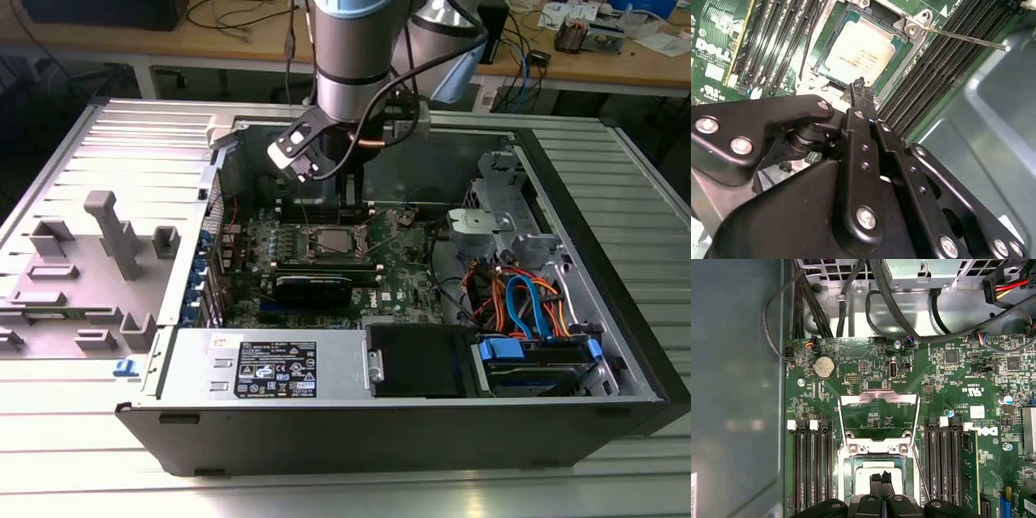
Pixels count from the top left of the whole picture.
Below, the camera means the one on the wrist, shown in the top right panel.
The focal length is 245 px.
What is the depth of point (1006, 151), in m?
0.149
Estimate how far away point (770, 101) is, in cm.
9.9
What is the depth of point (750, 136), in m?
0.076
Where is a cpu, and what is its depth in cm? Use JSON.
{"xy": [860, 56], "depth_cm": 18.0}
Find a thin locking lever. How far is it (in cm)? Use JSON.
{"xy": [962, 37], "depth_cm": 13.4}
